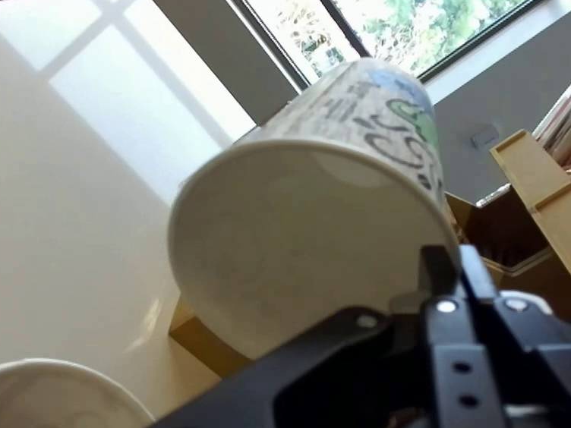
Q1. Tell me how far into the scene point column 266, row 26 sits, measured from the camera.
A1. ~280 cm

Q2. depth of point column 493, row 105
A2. ~240 cm

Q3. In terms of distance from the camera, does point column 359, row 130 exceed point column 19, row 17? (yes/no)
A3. no

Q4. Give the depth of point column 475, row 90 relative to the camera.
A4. ~239 cm

